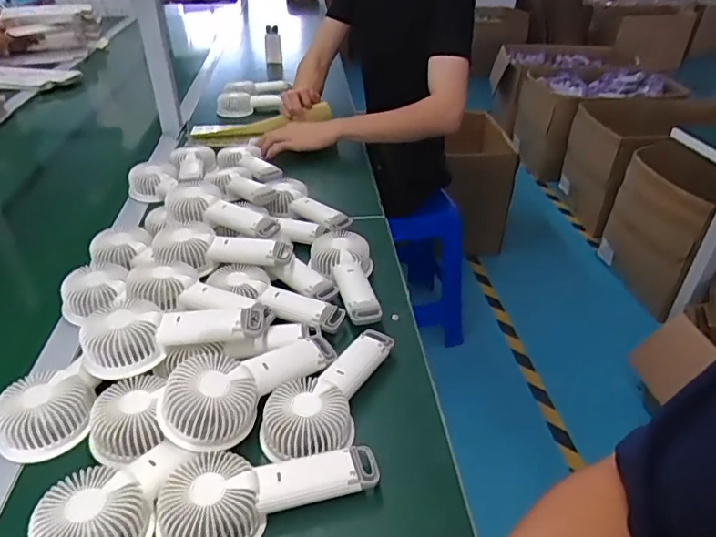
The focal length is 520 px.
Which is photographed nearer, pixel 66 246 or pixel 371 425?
pixel 371 425

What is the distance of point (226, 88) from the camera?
129.5 centimetres

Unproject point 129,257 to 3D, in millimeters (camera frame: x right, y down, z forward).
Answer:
(-304, -15, 690)

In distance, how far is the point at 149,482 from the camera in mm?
435

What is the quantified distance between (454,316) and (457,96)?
76.1 cm

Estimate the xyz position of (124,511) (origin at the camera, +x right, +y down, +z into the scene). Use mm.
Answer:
(-183, 191, 406)

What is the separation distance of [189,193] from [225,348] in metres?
0.28

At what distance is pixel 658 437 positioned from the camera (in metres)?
0.35

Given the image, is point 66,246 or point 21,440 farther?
point 66,246

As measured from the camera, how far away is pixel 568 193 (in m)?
2.31

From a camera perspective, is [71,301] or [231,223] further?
[231,223]

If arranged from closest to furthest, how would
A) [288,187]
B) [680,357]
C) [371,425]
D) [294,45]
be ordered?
[371,425], [288,187], [680,357], [294,45]

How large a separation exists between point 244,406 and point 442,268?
1324mm

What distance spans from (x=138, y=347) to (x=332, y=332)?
21.2 centimetres

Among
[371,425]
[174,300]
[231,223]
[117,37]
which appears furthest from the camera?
[117,37]

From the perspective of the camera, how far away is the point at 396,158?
1207mm

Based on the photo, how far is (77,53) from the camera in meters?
1.60

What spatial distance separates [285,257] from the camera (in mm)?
693

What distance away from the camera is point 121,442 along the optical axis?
466mm

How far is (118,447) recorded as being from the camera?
1.527ft

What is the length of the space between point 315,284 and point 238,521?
31.1 cm

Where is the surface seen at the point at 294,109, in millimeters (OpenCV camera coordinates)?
(-127, -318, 1034)

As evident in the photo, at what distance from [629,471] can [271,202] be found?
0.61 m
